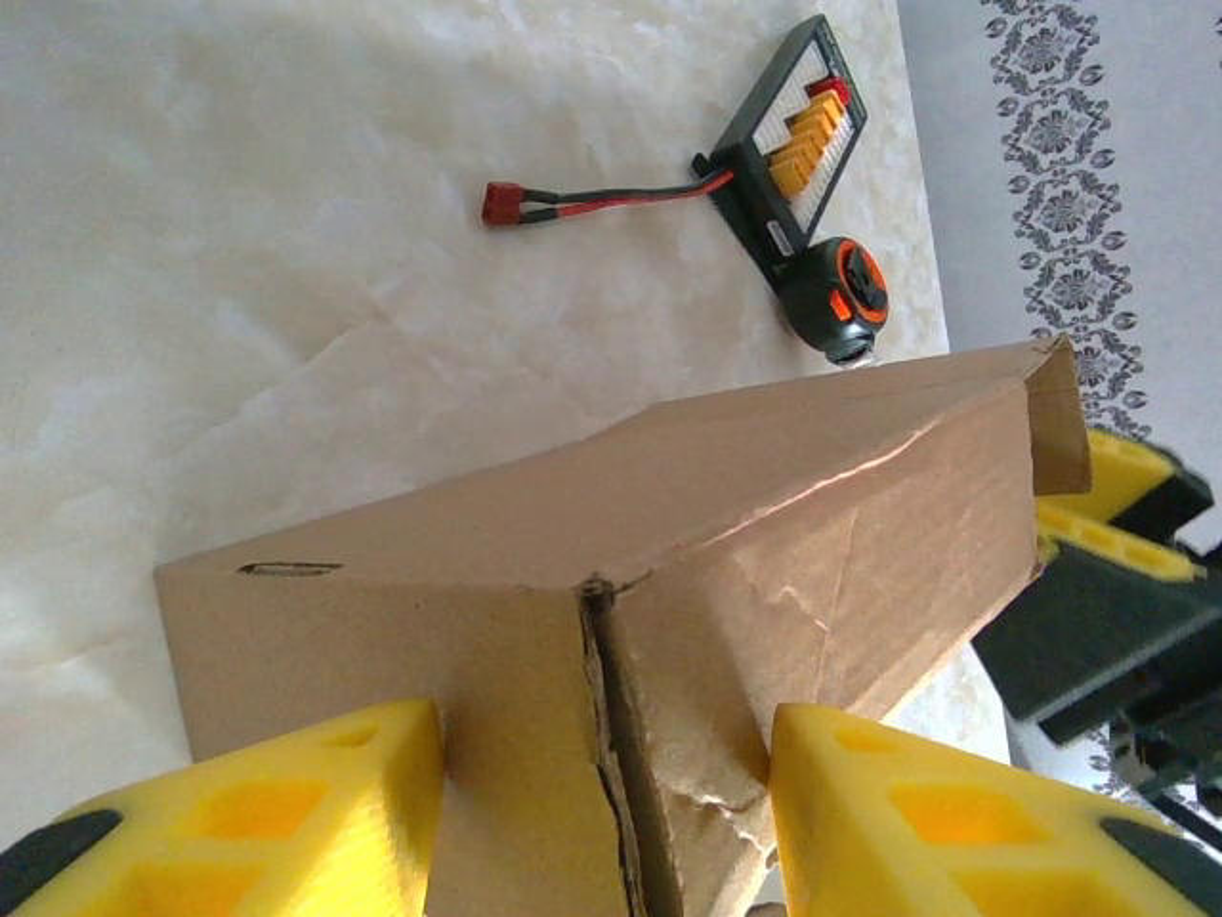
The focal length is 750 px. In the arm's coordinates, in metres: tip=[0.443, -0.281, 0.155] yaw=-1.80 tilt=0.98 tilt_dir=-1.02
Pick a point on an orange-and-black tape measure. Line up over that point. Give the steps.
Orange-and-black tape measure: pixel (848, 297)
Spot straight below the gripper: (604, 739)
Gap right in the image ≈ 0.261 m
Gap up in the image ≈ 0.159 m
Image right, in the arm's axes = (cos(yaw), sin(yaw)) = (cos(-1.80), sin(-1.80)) = (-0.227, -0.974)
Image up, in the arm's axes = (-sin(yaw), cos(yaw)) = (0.974, -0.227)
Move = gap right · image right + gap up · image up = 0.261 · (-0.227, -0.974) + 0.159 · (0.974, -0.227) = (0.096, -0.290) m
Target = tip + move = (0.443, -0.281) + (0.096, -0.290) = (0.539, -0.571) m
Length of the move = √(0.096² + (-0.290)²) = 0.305 m
Lined up before moving (within 0.02 m)? 0.305 ≥ 0.02, so no
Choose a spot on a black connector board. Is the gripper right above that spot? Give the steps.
Black connector board: pixel (802, 125)
Spot straight below the gripper: (604, 739)
Gap right in the image ≈ 0.255 m
Gap up in the image ≈ 0.256 m
Image right, in the arm's axes = (cos(yaw), sin(yaw)) = (cos(-1.80), sin(-1.80)) = (-0.227, -0.974)
Image up, in the arm's axes = (-sin(yaw), cos(yaw)) = (0.974, -0.227)
Move = gap right · image right + gap up · image up = 0.255 · (-0.227, -0.974) + 0.256 · (0.974, -0.227) = (0.191, -0.306) m
Target = tip + move = (0.443, -0.281) + (0.191, -0.306) = (0.634, -0.587) m
Length of the move = √(0.191² + (-0.306)²) = 0.361 m
Lined up (within 0.02 m)? 0.361 ≥ 0.02, so no
